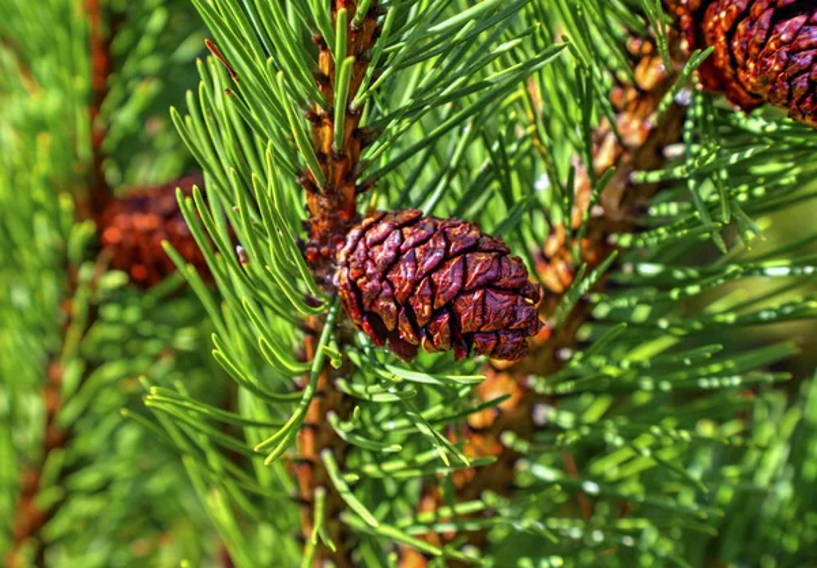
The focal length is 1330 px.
Prompt: Depth reading at the point at <813, 87>? No need to be exact. Tell me briefly.
Response: It's roughly 10 inches from the lens.

Prompt: Tell me how far into the scene the small pine cone at <436, 286> sits, measured from the camera. No need to be exact. Tell me briefly.
Response: 11 inches or so.

Prompt: Length of the straight line joining the point at <549, 356> and the small pine cone at <436, 286>? No need to be exact. Tell me briefly.
Response: Somewhere around 3 inches.

Prompt: Tell me how far into the scene the point at <752, 8> sits, measured from the camera. No need to be exact. Tell me briefly.
Response: It's 11 inches away.

